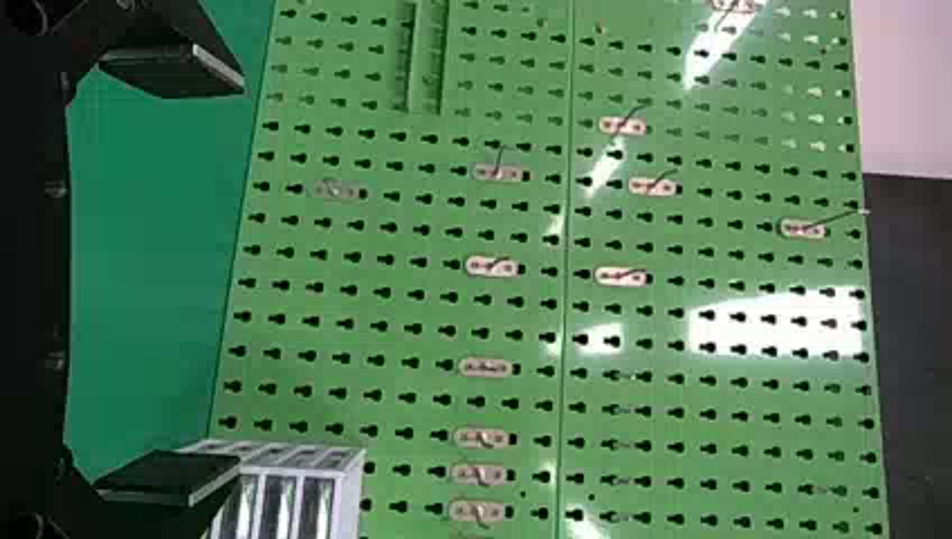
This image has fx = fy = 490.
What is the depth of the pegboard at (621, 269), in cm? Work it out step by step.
True span ~ 98.5 cm
Edge pixels: (234, 269), (865, 269)
Span in the image = 865 - 234 = 631 px
Distance = focal length * true span / span in the image = 490 * 98.5 / 631 = 76.5 cm
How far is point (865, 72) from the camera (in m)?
1.006
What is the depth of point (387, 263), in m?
0.759
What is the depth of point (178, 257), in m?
0.574
